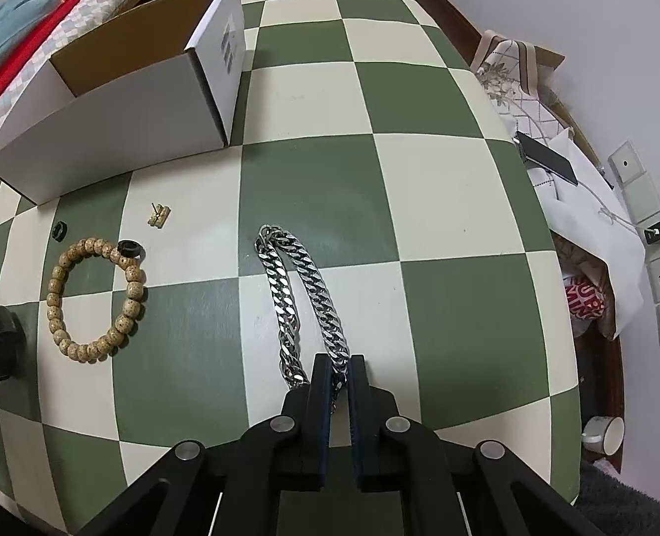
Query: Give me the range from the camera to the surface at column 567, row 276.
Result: approx. 17.0 inches
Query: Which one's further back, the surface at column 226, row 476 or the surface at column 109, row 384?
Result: the surface at column 109, row 384
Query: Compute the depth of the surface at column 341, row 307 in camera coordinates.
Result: approx. 5.2 inches
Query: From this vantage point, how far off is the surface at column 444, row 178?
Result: approx. 6.1 inches
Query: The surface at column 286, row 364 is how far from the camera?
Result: approx. 4.8 inches
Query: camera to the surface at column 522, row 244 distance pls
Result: approx. 5.7 inches
